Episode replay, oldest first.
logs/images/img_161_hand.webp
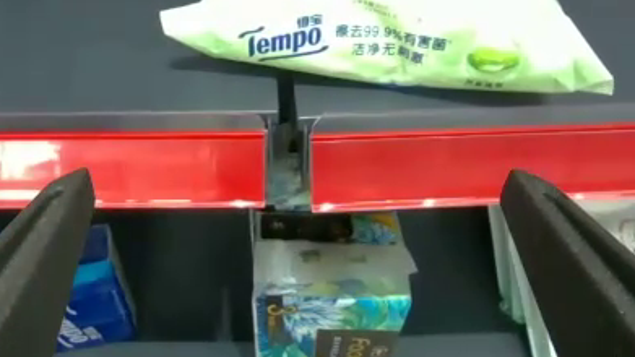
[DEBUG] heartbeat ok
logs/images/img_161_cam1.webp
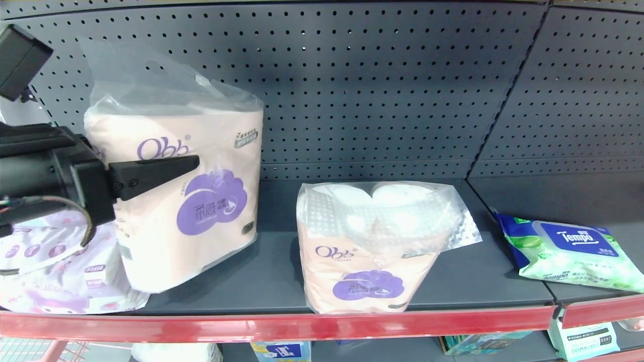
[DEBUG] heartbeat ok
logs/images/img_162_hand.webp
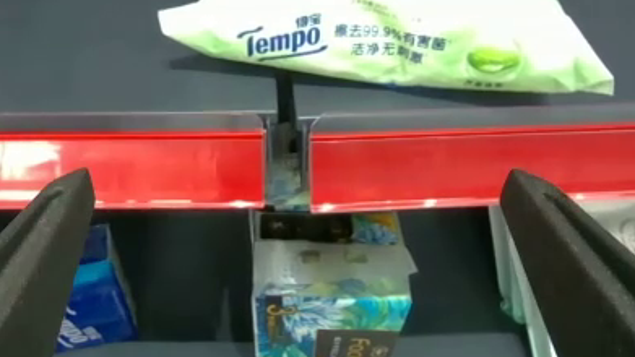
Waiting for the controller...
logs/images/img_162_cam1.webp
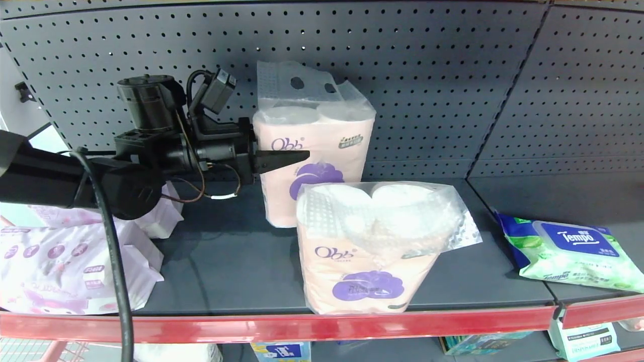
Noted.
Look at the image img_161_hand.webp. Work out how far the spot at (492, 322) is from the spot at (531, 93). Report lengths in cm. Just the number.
46.4

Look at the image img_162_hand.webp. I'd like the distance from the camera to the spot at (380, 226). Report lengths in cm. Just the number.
50.0

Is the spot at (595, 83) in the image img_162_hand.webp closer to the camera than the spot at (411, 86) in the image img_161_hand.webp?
Yes

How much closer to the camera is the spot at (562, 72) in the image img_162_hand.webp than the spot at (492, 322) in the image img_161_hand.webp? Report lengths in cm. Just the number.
42.5

